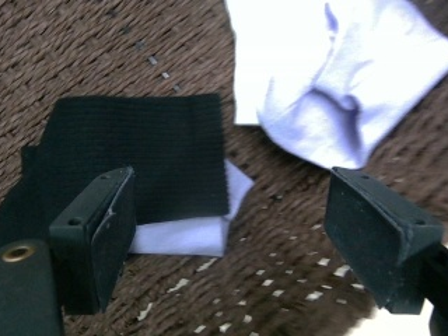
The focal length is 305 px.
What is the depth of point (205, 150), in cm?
17.7
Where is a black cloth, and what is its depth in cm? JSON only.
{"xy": [136, 153], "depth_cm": 16.8}
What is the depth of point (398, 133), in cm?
16.7
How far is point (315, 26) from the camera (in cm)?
18.5
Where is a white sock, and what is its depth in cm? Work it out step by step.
Position in the image: (338, 77)
Endpoints: (234, 85), (436, 85)
Apparent span = 436 − 234 = 202 px
Real span ≈ 11.7 cm
Distance from the camera = focal length × real span / apparent span = 305 × 11.7 / 202 = 17.7 cm
